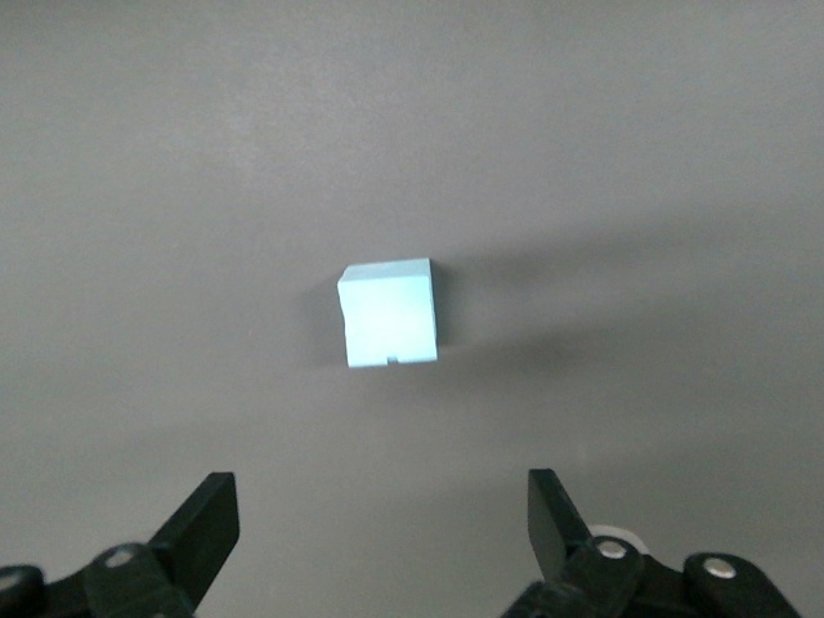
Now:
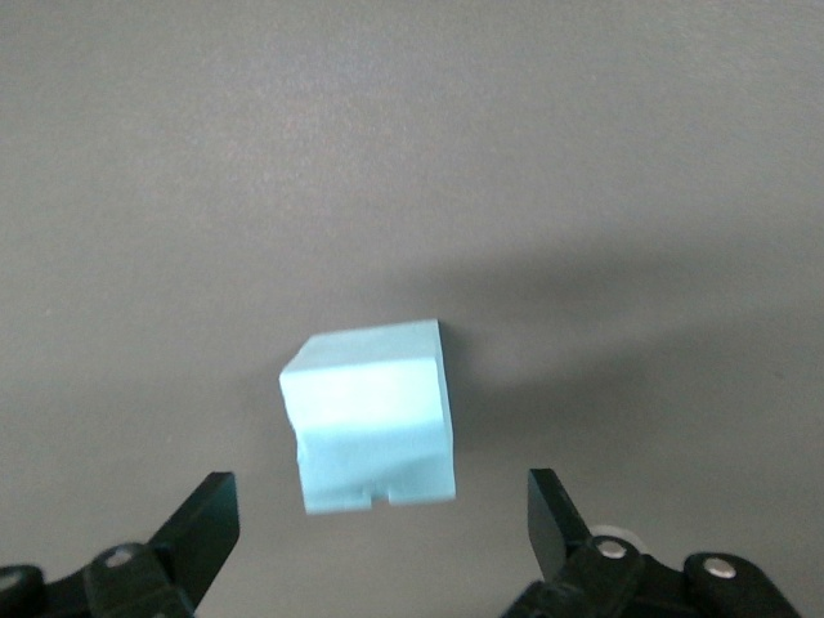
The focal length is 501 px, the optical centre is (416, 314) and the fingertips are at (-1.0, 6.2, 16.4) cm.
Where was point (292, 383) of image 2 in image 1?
[347, 288]
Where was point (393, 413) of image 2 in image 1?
[403, 308]
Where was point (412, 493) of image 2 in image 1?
[412, 357]
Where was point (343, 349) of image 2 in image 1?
[371, 272]
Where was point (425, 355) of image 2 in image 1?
[422, 274]
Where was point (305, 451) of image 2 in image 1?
[351, 329]
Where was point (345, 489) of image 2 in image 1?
[373, 355]
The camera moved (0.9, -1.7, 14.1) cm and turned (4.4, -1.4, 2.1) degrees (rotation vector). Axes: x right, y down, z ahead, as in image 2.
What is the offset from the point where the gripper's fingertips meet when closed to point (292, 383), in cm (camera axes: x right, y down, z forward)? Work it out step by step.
Match in image 1: (347, 288)
Lens distortion: small
Without the rotation = (347, 288) rotated by (-4.4, 1.4, -2.1) degrees = (359, 329)
Shift in x = 359 - 292 = 67 px
Pixels from centre = 359 - 416 = -57 px
Depth = (focal length * move right - pixels from centre * move ahead) / shift = (501 * 0.9 - (-57) * 14.1) / 67 = (450.9 - (-803.7)) / 67 = 1254.6 / 67 = 18.7 cm
Right of the camera = (x - centre x) * depth / focal length = (292 - 416) * 18.7 / 501 = -4.6 cm
Down from the camera = (y - centre y) * depth / focal length = (383 - 314) * 18.7 / 501 = 2.6 cm
Offset = (right, down, depth) - fingertips = (-4.6, 2.6, 18.7) - (-1.0, 6.2, 16.4) = (-3.6, -3.6, 2.3) cm
Would the fingertips close on that exact spot? no
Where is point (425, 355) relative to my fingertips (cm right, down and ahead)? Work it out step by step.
Match in image 1: (422, 274)
Lens distortion: small
Without the rotation = (422, 274) rotated by (-4.4, 1.4, -2.1) degrees = (433, 312)
Shift in y = 312 - 355 = -43 px
Pixels from centre = 312 - 314 = -2 px
Depth = (focal length * move down - pixels from centre * move ahead) / shift = (501 * (-1.7) - (-2) * 14.1) / (-43) = (-851.7 - (-28.2)) / (-43) = -823.5 / (-43) = 19.2 cm
Right of the camera = (x - centre x) * depth / focal length = (425 - 416) * 19.2 / 501 = 0.3 cm
Down from the camera = (y - centre y) * depth / focal length = (355 - 314) * 19.2 / 501 = 1.6 cm
Offset = (right, down, depth) - fingertips = (0.3, 1.6, 19.2) - (-1.0, 6.2, 16.4) = (1.3, -4.6, 2.8) cm
Would the fingertips close on that exact spot? no
